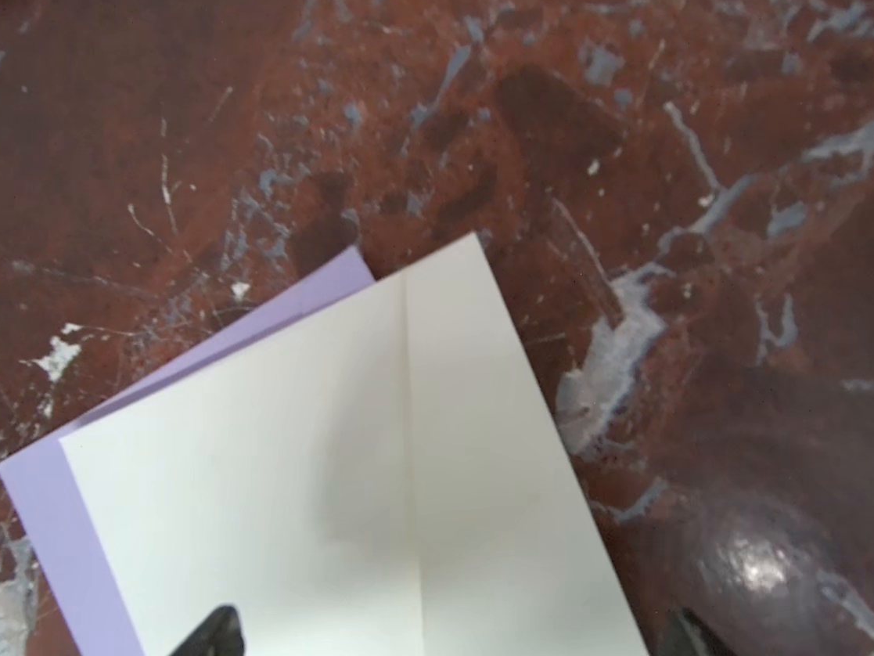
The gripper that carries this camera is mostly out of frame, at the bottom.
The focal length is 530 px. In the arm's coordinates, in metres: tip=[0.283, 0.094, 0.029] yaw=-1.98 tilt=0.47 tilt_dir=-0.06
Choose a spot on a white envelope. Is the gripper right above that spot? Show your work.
White envelope: at (364, 505)
Going straight down, the gripper lands at: (467, 570)
Offset right in the picture: about -0.024 m
Offset up in the picture: about 0.012 m
Picture right, in the arm's axes = (cos(yaw), sin(yaw)) = (cos(-1.98), sin(-1.98)) = (-0.398, -0.917)
Picture up, in the arm's axes = (-sin(yaw), cos(yaw)) = (0.917, -0.398)
Move = offset right * picture right + offset up * picture up = -0.024 * (-0.398, -0.917) + 0.012 * (0.917, -0.398) = (0.021, 0.017) m
New position = tip + move = (0.283, 0.094) + (0.021, 0.017) = (0.304, 0.111) m
Distance to move = sqrt(0.021^2 + 0.017^2) = 0.027 m
Lined up (within 0.02 m)? 0.027 >= 0.02, so no
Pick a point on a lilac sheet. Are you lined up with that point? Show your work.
Lilac sheet: at (71, 505)
Going straight down, the gripper lands at: (467, 570)
Offset right in the picture: about -0.100 m
Offset up in the picture: about 0.007 m
Picture right, in the arm's axes = (cos(yaw), sin(yaw)) = (cos(-1.98), sin(-1.98)) = (-0.398, -0.917)
Picture up, in the arm's axes = (-sin(yaw), cos(yaw)) = (0.917, -0.398)
Move = offset right * picture right + offset up * picture up = -0.100 * (-0.398, -0.917) + 0.007 * (0.917, -0.398) = (0.046, 0.089) m
New position = tip + move = (0.283, 0.094) + (0.046, 0.089) = (0.329, 0.183) m
Distance to move = sqrt(0.046^2 + 0.089^2) = 0.100 m
Lined up (within 0.02 m)? 0.100 >= 0.02, so no
